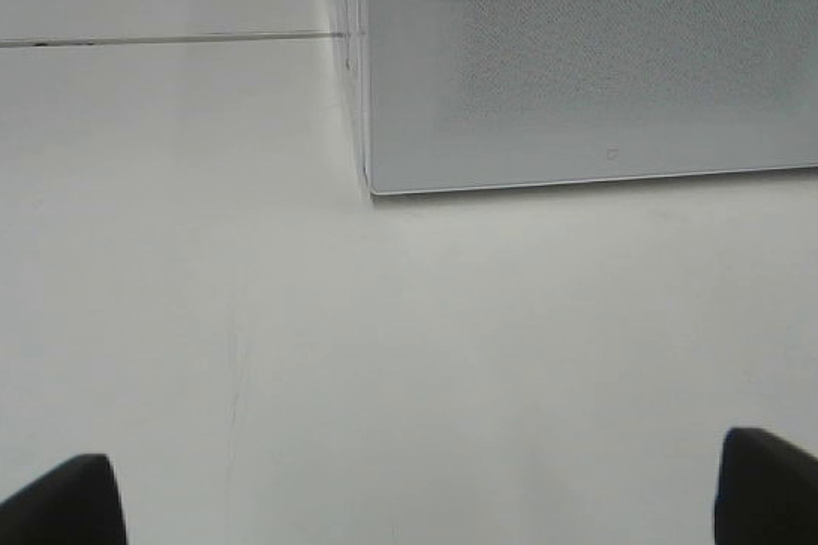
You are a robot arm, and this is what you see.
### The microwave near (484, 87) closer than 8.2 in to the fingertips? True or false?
false

